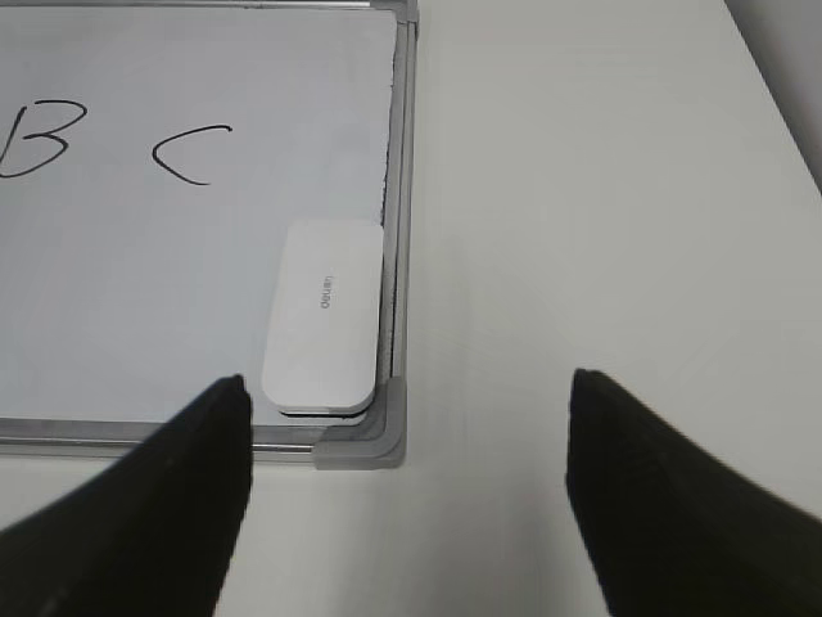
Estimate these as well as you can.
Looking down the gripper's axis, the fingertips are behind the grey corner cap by 0.17 m.
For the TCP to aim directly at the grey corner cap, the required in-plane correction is 0.02 m left and 0.14 m down.
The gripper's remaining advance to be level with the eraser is 0.22 m.
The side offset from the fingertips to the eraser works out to 0.04 m left.
